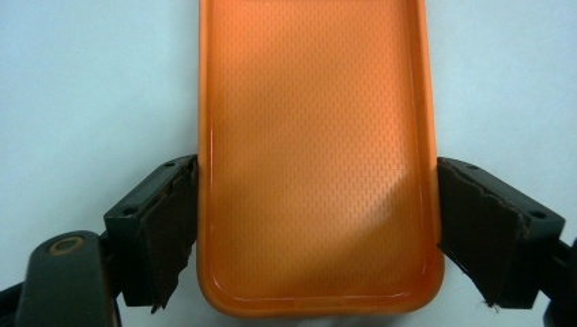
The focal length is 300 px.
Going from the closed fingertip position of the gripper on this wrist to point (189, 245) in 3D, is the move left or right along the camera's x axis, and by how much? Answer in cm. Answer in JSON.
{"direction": "left", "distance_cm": 3.7}

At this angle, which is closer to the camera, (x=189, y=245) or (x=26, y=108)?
(x=189, y=245)

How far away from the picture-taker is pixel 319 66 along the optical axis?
0.299 feet

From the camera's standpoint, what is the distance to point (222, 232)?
0.282ft

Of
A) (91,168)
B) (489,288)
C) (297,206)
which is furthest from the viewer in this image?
(91,168)

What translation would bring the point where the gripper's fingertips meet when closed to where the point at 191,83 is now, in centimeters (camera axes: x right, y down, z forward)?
(-5.0, -3.9, 0.9)

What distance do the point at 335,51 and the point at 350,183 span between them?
4.1cm

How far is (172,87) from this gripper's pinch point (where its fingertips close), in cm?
7.0

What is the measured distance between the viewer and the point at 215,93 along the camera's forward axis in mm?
90

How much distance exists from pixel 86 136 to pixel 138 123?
2.2cm

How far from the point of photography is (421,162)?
8.6 centimetres

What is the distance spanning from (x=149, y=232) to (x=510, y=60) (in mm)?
142

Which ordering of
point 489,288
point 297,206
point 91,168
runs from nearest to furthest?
point 489,288
point 297,206
point 91,168

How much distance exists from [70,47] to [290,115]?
0.109 meters

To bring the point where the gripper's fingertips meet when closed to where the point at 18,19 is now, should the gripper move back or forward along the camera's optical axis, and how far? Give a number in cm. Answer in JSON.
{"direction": "forward", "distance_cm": 1.8}

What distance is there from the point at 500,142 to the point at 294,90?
0.272ft

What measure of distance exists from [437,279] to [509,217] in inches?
1.16

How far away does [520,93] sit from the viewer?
11.4cm

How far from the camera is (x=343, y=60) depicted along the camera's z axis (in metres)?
0.091

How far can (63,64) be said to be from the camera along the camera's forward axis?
0.126 meters

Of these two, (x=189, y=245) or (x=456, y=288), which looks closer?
(x=189, y=245)

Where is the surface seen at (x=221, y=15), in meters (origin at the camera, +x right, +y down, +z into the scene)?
(-0.021, -0.047, 0.093)

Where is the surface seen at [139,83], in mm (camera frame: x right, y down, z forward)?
(-62, -33, 123)

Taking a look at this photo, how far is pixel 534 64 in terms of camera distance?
116 mm

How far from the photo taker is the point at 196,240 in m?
0.084

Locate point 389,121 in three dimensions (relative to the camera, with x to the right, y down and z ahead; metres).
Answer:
(0.031, -0.012, 0.088)

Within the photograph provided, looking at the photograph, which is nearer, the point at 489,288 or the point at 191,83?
the point at 489,288
